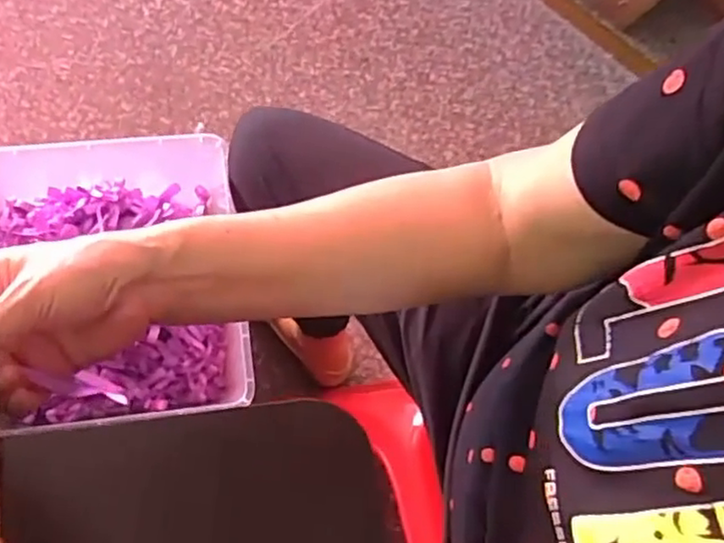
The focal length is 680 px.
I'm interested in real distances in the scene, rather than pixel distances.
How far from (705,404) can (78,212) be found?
2.135 feet

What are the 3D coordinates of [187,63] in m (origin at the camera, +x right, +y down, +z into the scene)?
(-0.330, -0.393, 1.228)

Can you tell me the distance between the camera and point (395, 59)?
1.34 metres

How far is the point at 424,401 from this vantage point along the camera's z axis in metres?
0.54

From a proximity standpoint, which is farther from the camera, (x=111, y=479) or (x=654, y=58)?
(x=654, y=58)

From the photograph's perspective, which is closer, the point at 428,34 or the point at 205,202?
the point at 205,202

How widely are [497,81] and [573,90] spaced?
0.515 ft

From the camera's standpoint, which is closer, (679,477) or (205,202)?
(679,477)

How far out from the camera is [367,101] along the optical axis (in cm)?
129.3

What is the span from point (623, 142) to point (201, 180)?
1.849 feet

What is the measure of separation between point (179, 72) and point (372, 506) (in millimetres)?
1052

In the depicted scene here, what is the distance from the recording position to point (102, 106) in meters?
1.17

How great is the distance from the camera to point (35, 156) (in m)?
0.69

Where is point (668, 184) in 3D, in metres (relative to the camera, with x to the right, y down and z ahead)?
(0.121, -0.036, 0.294)

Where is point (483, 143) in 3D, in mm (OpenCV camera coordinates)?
(222, -243, 1316)

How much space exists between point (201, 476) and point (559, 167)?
0.783 feet

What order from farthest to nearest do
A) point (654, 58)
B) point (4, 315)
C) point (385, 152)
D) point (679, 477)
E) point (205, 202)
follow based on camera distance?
point (654, 58), point (205, 202), point (385, 152), point (4, 315), point (679, 477)

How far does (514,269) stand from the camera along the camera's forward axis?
41.4 cm

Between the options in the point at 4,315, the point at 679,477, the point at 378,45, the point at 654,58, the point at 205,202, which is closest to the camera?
the point at 679,477

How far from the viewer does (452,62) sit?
53.97 inches

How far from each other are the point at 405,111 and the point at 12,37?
29.56 inches

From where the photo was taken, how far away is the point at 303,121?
2.113 feet

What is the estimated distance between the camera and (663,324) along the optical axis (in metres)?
0.30
